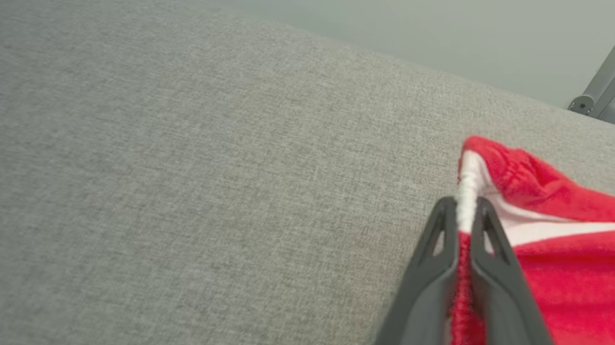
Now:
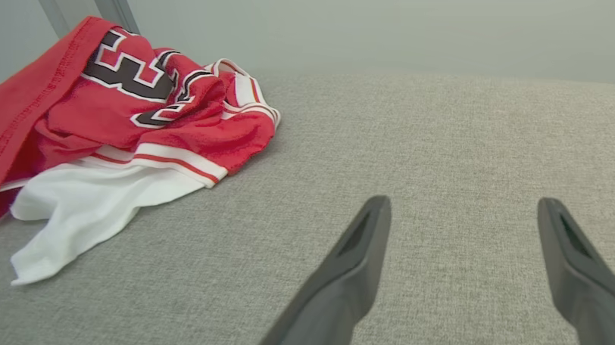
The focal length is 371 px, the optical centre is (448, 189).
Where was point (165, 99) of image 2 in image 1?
out of view
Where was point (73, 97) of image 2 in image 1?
out of view
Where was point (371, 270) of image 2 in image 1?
moved
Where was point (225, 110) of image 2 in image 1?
out of view
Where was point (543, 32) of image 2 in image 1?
[517, 0]
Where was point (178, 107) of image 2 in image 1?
out of view
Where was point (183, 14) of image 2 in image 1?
out of view
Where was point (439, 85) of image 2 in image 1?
[322, 88]
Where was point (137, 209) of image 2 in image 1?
out of view
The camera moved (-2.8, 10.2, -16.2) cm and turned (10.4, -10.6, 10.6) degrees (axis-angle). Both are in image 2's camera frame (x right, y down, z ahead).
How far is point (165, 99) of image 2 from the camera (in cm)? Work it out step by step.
Same point in image 1: out of view, so can't triangulate
Depth ≈ 27.3 cm
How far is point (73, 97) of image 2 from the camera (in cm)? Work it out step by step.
Same point in image 1: out of view, so can't triangulate
Depth ≈ 25.0 cm
